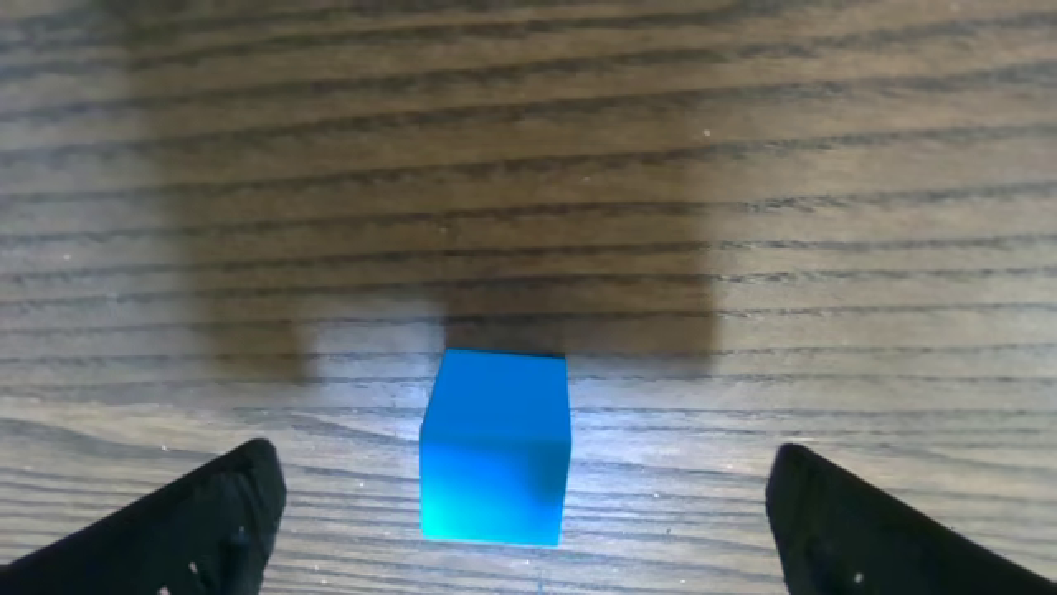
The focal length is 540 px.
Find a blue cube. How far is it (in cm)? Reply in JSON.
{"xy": [494, 447], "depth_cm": 9.2}
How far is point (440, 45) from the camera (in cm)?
9.2
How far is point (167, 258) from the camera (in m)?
0.108
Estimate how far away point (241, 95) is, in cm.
9.5
